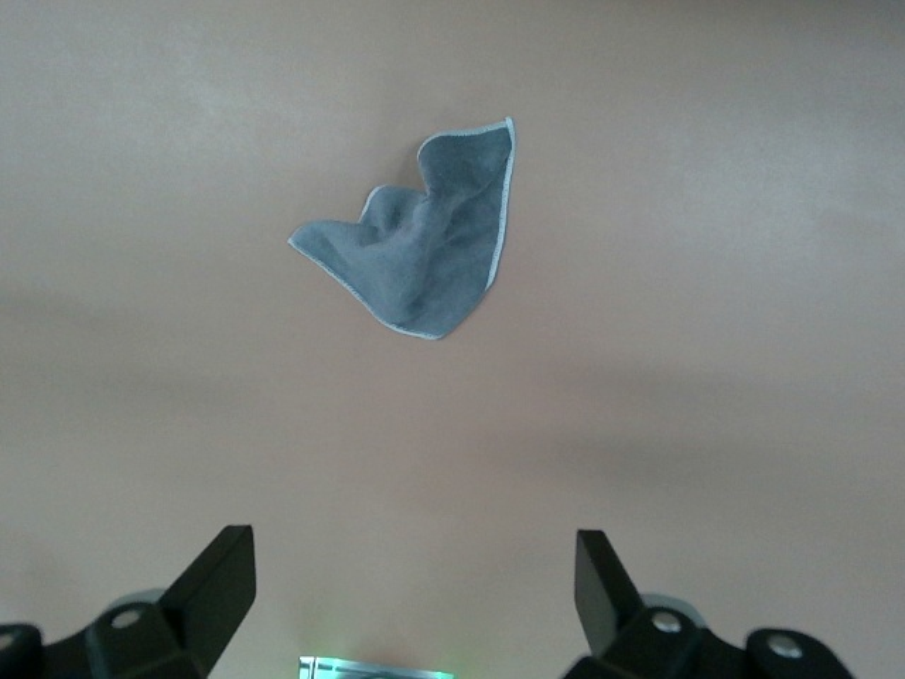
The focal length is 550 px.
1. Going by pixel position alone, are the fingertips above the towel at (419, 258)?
no
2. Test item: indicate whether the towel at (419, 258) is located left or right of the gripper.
left
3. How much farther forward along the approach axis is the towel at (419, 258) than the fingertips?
~384 millimetres
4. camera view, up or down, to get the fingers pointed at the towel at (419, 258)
up
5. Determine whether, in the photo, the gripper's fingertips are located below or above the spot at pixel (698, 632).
above
